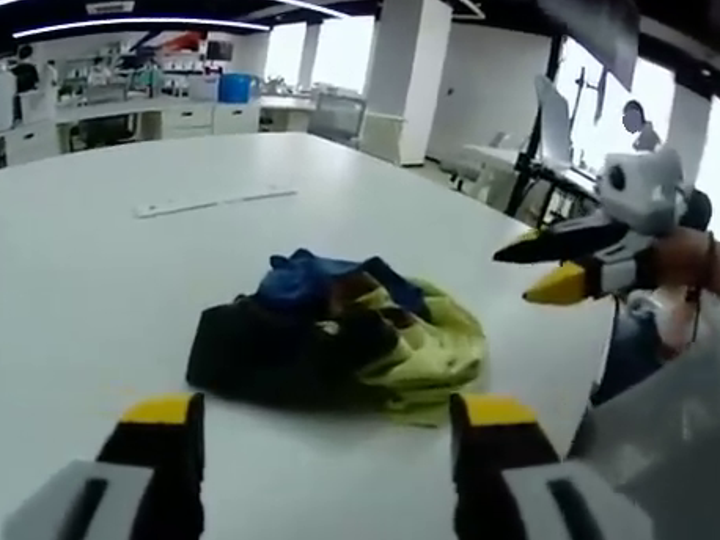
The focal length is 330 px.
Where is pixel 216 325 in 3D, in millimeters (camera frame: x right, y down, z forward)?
(-112, 45, 240)

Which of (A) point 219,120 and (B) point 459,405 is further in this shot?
(A) point 219,120

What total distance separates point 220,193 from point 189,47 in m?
7.000

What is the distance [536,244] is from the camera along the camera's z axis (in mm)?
272

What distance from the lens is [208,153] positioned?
787 millimetres

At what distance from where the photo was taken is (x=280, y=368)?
0.748 ft

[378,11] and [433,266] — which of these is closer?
[433,266]

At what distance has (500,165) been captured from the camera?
2.088 metres

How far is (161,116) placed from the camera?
1.850 metres

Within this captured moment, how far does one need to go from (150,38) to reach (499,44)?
6.404 metres

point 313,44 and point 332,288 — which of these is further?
point 313,44

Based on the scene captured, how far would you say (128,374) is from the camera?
0.206 metres

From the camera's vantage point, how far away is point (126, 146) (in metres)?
0.769

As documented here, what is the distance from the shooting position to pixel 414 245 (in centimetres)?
50.8

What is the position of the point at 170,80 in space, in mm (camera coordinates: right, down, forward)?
(-3163, -3258, 4314)

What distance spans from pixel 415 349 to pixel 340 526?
14.2 centimetres

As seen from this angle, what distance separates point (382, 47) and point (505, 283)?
480.2 cm

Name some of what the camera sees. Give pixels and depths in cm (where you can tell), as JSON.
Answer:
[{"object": "pale strip", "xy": [214, 203], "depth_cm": 50.8}, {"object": "big white table", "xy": [13, 299]}, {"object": "garment", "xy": [337, 332], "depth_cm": 24.1}]
